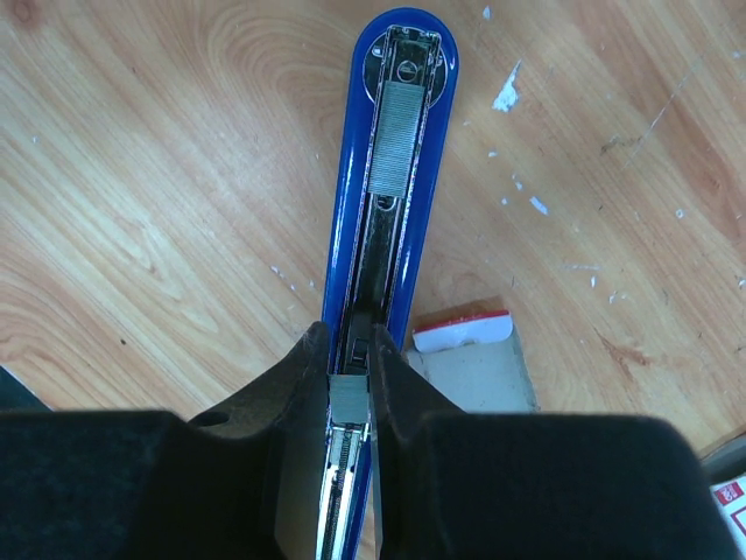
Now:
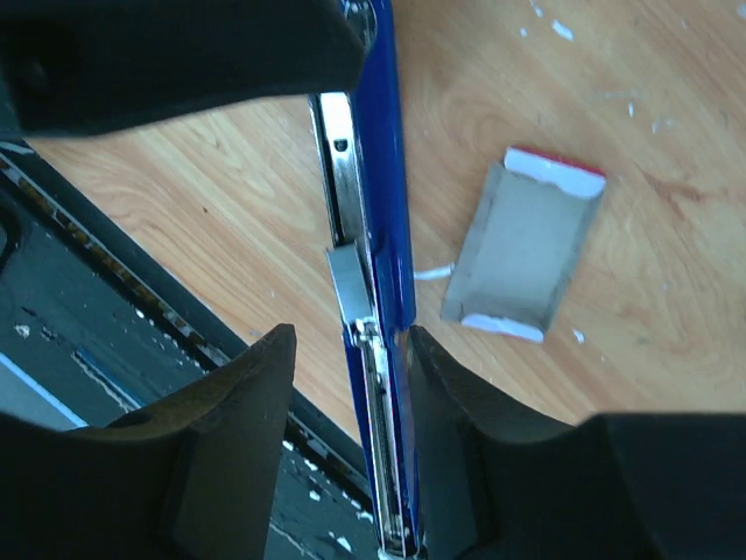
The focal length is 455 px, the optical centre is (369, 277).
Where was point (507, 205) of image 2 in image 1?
[478, 361]
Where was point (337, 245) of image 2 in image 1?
moved
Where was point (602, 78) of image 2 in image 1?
[570, 251]
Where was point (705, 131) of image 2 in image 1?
[651, 306]
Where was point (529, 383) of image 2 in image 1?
hidden
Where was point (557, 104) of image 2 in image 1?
[530, 269]
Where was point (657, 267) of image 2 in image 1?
hidden
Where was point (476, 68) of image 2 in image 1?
[457, 227]
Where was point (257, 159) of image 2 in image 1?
[201, 290]
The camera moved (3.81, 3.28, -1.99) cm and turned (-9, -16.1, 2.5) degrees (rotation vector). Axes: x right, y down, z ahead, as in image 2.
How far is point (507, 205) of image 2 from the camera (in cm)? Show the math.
In image 1: (478, 361)
Lens distortion: small
With the camera's turn undone = (478, 361) rotated by (9, 16.1, -2.5) degrees = (627, 285)
Disparity in x = 627 - 507 = 120 px
Pixels from centre = 627 - 369 = 258 px
Depth = (focal length * move right - pixels from centre * move ahead) / disparity = (455 * 3.81 - 258 * (-1.99)) / 120 = (1733.55 - (-513.42)) / 120 = 2246.97 / 120 = 18.7 cm
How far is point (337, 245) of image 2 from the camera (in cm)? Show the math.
In image 1: it moved, so can't triangulate
Depth: about 18.4 cm
